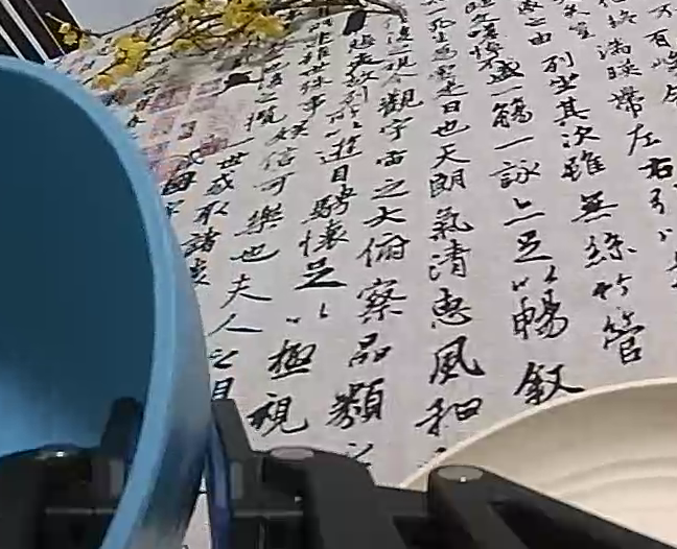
**Guess how far the spot at (150, 110) is from the lens. Answer in cm.**
59.3

**Guess how far the spot at (89, 5) is from the lens. Answer in cm.**
145.8

**Guess how far the spot at (337, 342) is from the lens. Answer in cm.**
33.5

**Guess how far the spot at (328, 271) is from the lens. Answer in cm.**
37.2

